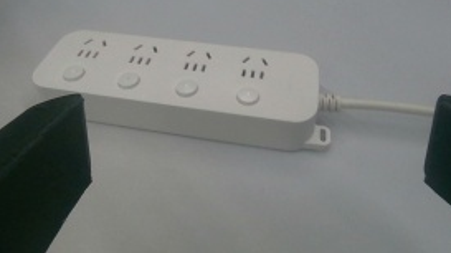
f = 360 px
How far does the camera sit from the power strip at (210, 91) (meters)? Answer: 0.244 m
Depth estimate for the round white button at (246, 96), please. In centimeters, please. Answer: 23.8 cm
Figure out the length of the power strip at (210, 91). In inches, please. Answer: 8.0 in
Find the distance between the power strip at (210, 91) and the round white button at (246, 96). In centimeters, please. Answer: 2.5 cm
